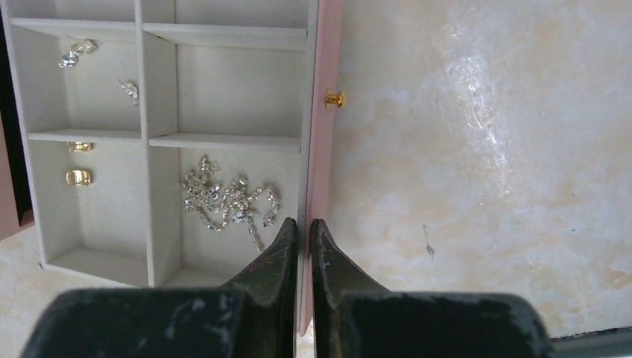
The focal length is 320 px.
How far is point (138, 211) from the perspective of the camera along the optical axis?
0.658ft

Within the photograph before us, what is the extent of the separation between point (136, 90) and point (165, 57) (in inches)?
1.21

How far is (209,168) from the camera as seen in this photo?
18.6 centimetres

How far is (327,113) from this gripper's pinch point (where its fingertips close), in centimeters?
5.3

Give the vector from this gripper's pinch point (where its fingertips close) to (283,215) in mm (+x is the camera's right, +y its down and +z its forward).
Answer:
(-15, -1, 38)

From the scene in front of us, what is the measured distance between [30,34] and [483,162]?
25.3 cm

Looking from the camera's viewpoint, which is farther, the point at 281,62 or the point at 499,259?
the point at 499,259

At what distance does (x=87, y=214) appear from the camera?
20.8 cm

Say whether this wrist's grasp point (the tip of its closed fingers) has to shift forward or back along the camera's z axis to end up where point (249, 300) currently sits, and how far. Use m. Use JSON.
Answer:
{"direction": "back", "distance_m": 0.112}

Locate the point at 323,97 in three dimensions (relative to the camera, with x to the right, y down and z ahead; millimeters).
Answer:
(3, -36, 140)

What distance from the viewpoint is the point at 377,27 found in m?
0.163

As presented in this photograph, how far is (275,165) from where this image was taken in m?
0.179

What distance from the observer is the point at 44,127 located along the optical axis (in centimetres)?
18.3

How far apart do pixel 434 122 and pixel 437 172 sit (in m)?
0.029

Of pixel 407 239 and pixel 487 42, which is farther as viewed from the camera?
pixel 407 239

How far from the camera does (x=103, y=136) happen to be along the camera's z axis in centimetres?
17.5

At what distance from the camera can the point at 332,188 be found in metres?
0.198

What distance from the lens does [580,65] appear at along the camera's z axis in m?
0.152

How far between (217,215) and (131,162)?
0.201ft

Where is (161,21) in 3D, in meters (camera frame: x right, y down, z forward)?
(-0.078, -0.080, 0.160)

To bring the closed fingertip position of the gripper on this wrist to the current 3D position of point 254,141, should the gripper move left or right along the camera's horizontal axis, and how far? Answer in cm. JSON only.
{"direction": "left", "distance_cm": 2.7}

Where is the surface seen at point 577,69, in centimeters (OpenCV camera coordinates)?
(12.6, -5.4, 15.3)

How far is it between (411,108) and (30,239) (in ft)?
1.030

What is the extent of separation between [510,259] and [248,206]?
0.522ft

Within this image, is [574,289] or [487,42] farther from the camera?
[574,289]
